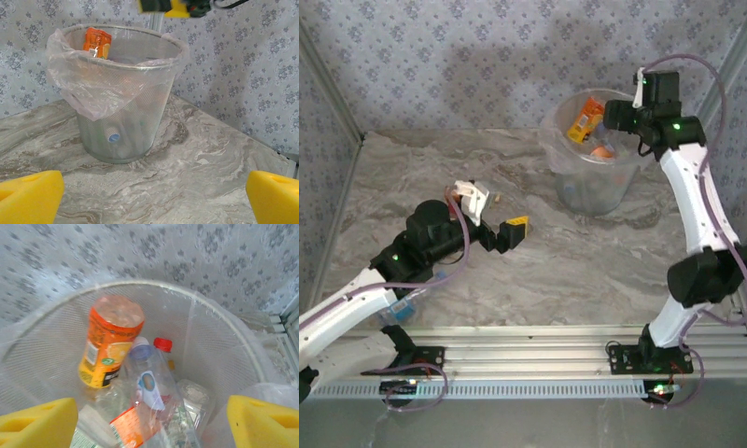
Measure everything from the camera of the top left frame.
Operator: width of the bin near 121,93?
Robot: 26.4 cm.
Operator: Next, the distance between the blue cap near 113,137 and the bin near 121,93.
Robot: 12.8 cm.
